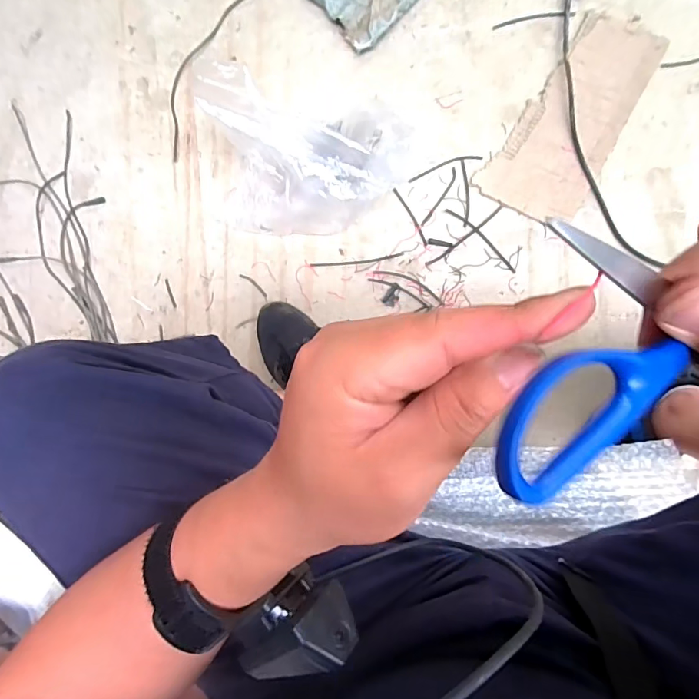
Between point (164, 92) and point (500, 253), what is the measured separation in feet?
2.033

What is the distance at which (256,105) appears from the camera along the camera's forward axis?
55.7cm

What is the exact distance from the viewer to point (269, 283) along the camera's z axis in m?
0.738

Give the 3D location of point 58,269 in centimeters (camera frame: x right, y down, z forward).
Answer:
(-52.4, -14.3, 79.4)

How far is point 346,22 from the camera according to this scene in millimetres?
680

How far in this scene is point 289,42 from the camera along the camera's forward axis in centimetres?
71.0

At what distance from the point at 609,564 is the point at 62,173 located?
38.35 inches

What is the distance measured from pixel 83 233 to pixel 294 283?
399 mm

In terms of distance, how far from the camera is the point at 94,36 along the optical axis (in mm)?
763

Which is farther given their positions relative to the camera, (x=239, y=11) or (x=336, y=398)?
(x=239, y=11)

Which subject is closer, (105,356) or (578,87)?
(105,356)

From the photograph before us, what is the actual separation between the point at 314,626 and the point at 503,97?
2.407 feet

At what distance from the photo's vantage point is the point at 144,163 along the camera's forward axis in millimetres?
762

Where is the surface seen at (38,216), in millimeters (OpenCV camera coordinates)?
(-558, -239, 792)

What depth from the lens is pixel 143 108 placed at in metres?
0.756

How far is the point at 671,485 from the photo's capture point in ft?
1.493

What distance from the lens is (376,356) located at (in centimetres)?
13.5

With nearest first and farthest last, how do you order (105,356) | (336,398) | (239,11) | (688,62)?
(336,398)
(105,356)
(688,62)
(239,11)

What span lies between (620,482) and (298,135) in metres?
0.564

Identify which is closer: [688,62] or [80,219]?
[688,62]

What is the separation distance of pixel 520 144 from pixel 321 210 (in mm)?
315

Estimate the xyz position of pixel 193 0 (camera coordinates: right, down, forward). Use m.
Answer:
(-0.260, -0.580, 0.732)

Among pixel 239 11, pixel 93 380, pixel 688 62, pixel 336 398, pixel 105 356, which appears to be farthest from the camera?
pixel 239 11
